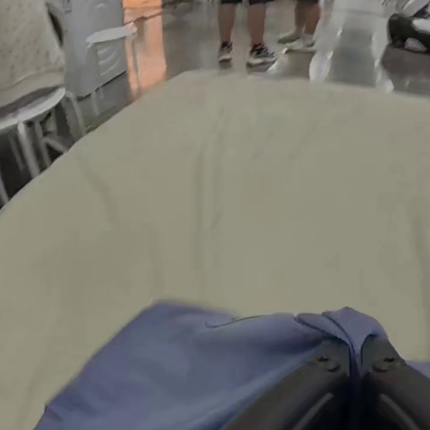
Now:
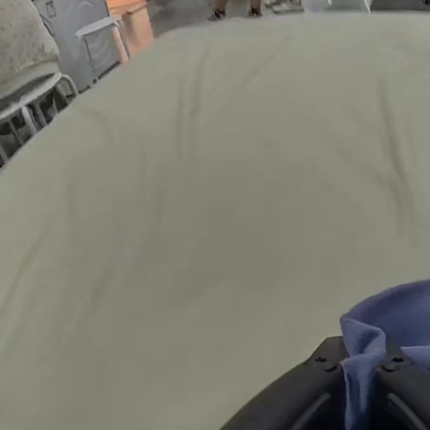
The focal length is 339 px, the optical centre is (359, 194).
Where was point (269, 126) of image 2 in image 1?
[302, 259]
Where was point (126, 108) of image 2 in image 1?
[135, 182]
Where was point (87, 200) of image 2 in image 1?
[95, 315]
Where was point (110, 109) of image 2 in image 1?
[116, 175]
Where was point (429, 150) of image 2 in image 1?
out of view
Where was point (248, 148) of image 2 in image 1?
[280, 289]
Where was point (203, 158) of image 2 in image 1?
[230, 293]
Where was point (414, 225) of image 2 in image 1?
out of view
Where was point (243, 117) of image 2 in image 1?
[271, 238]
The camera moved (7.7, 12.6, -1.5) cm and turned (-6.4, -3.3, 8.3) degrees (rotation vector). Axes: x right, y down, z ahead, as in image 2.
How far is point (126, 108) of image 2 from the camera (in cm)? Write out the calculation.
Match in image 1: (135, 182)
Lens distortion: too large to triangulate
Depth by eye: about 48.5 cm
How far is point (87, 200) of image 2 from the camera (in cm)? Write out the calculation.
Match in image 1: (95, 315)
Lens distortion: too large to triangulate
Depth by eye: about 31.4 cm
